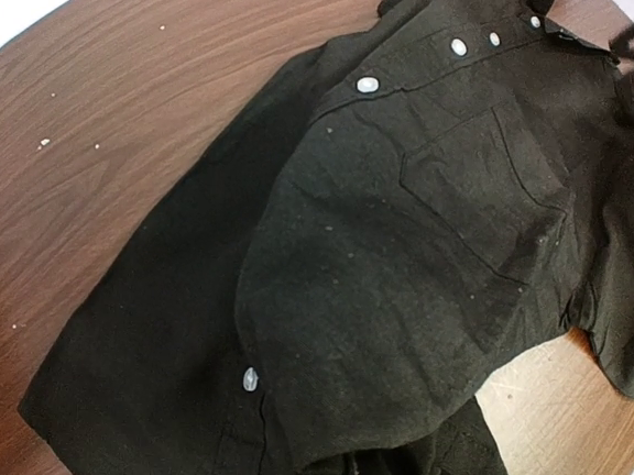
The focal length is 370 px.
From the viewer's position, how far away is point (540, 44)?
0.910 ft

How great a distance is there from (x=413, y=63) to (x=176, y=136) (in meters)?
0.167

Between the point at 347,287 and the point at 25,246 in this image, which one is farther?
the point at 25,246

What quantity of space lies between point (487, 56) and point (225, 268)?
251 millimetres

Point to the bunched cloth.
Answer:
(352,473)

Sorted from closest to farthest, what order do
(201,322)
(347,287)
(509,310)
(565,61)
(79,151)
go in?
(347,287), (509,310), (201,322), (79,151), (565,61)

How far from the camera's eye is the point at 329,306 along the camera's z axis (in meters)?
0.139

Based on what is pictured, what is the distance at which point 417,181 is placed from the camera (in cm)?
19.6

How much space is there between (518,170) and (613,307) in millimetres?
137

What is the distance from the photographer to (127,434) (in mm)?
181

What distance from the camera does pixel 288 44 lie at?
27.2 centimetres

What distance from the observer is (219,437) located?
18.4 cm

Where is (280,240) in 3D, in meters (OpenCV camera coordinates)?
(-0.017, 0.001, 0.167)

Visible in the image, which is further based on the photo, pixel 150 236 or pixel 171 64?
pixel 171 64

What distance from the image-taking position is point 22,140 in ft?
0.769

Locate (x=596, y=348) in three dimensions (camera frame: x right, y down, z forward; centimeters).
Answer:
(21.0, 8.4, 21.6)

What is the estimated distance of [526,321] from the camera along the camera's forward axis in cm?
20.9

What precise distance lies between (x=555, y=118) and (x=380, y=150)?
0.618 ft
